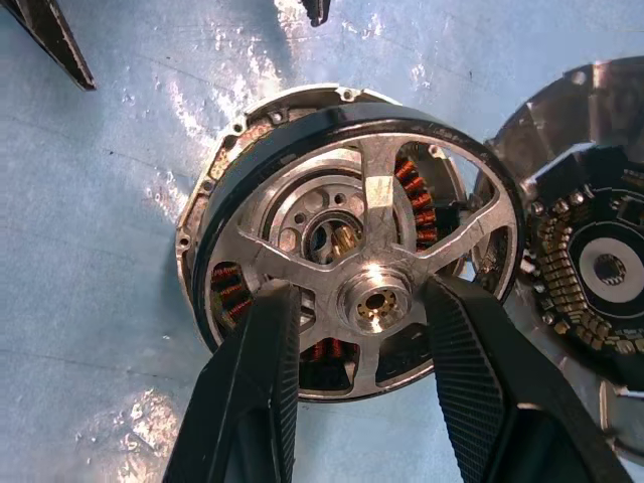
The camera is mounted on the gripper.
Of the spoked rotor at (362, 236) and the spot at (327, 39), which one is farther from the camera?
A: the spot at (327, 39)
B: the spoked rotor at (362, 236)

A

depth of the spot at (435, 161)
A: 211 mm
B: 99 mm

B

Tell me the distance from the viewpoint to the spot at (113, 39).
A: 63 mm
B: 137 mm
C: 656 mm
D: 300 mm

B

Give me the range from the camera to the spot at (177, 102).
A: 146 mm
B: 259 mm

A

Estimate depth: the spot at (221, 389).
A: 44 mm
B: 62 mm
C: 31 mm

B

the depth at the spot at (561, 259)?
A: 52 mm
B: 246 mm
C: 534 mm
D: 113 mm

D

